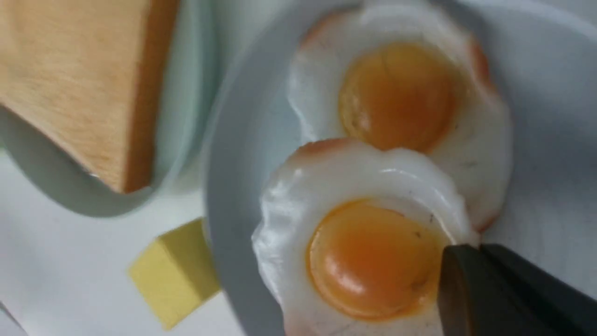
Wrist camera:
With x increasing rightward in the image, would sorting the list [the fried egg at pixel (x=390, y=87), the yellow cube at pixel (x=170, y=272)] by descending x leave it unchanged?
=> yes
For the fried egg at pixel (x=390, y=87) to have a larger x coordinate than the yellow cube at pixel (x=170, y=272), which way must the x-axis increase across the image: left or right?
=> right
